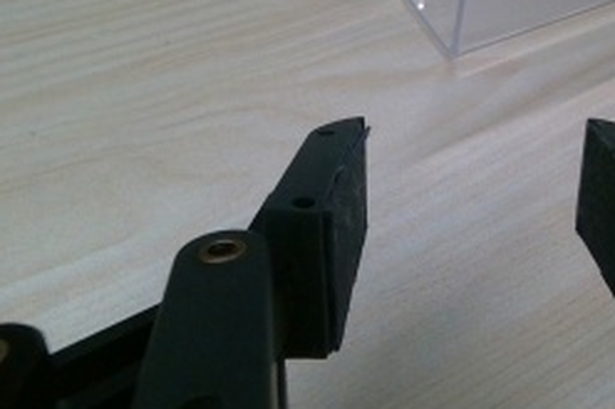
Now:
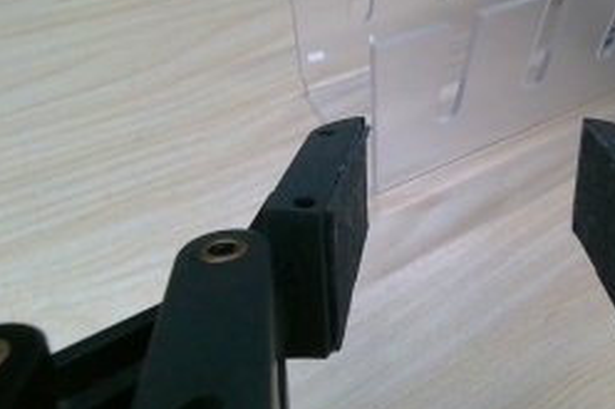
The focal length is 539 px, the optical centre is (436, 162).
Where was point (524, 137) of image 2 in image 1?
[610, 9]
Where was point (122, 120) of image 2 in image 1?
out of view
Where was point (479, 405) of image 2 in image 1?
[571, 268]
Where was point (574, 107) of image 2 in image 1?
out of view
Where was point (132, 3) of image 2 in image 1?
out of view
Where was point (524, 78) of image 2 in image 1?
out of view
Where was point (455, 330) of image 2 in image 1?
[542, 194]
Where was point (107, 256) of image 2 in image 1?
[170, 101]
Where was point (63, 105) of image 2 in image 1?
out of view
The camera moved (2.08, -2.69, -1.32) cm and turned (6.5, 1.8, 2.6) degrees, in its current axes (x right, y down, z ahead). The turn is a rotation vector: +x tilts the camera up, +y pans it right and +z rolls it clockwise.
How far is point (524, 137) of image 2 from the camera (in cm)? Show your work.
Same point in image 1: (610, 9)
Lens distortion: small
Without the rotation = (610, 9) rotated by (-6.5, -1.8, -2.6) degrees = (582, 67)
Shift in y = 67 - 137 = -70 px
Pixels from centre = 67 - 162 = -95 px
Depth = (focal length * move down - pixels from centre * move ahead) / shift = (539 * (-2.69) - (-95) * (-1.32)) / (-70) = (-1449.91 - 125.4) / (-70) = -1575.31 / (-70) = 22.5 cm
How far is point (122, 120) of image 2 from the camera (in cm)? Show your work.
Same point in image 1: out of view, so can't triangulate
Depth by eye ~ 20.9 cm
